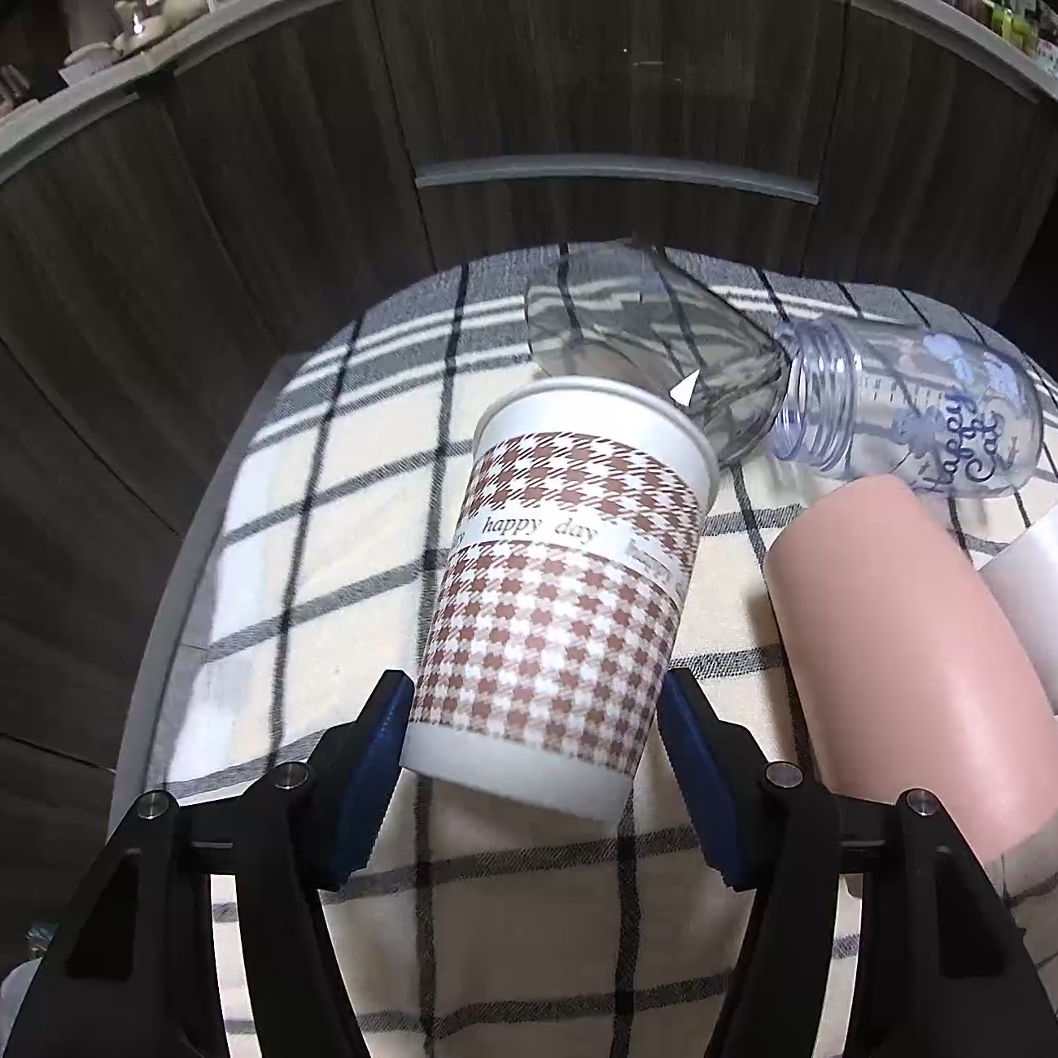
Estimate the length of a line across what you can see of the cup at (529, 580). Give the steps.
Actual size: about 5.2 cm
Edge pixels: (449, 558), (678, 621)
Apparent size = sqrt((678 - 449)^2 + (621 - 558)^2) = 238 px
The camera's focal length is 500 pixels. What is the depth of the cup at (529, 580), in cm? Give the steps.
Depth = focal length * actual size / apparent size = 500 * 5.2 / 238 = 10.9 cm
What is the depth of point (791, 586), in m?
0.127
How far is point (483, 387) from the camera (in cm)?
22.2
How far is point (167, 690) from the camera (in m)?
0.647
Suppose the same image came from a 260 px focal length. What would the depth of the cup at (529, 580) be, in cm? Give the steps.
Depth = focal length * actual size / apparent size = 260 * 5.2 / 238 = 5.7 cm
